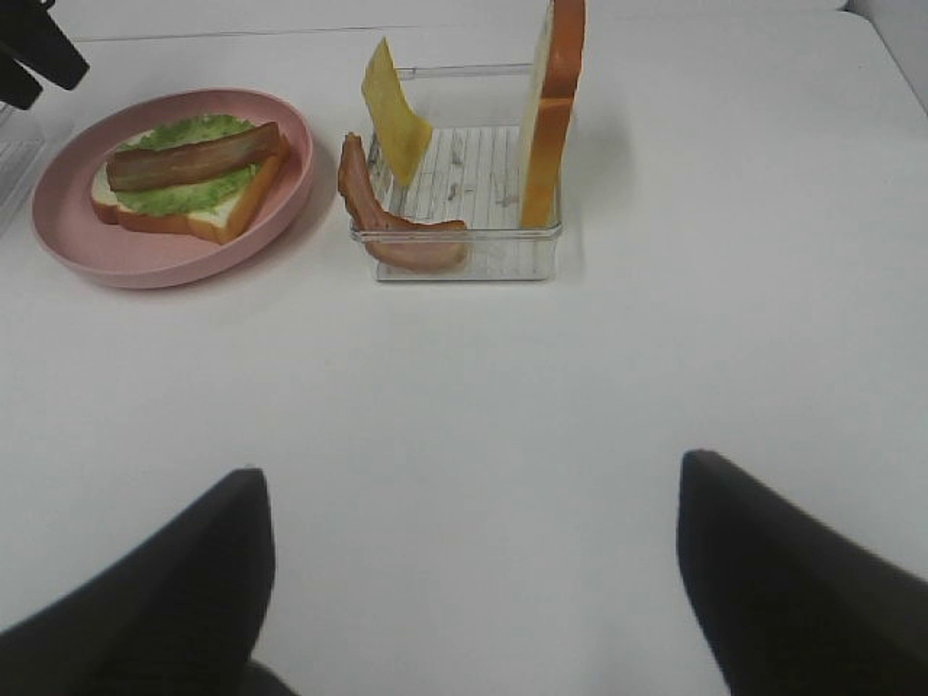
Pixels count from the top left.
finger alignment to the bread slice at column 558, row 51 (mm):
right 61; up 68
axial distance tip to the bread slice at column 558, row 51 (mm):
337
